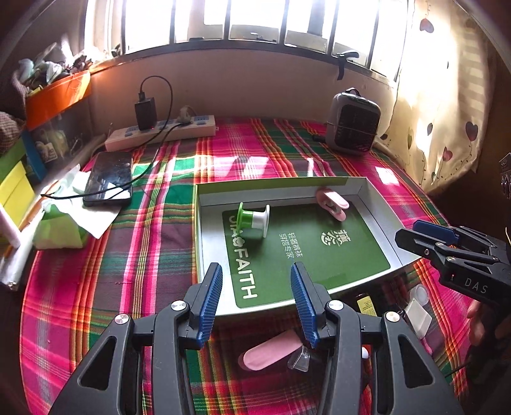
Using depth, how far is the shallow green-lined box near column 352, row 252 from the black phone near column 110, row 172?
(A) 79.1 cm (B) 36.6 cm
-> (B)
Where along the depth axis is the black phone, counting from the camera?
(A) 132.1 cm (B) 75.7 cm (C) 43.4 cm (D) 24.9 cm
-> (D)
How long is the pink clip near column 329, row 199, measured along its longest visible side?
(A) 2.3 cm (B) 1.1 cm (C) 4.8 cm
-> (C)
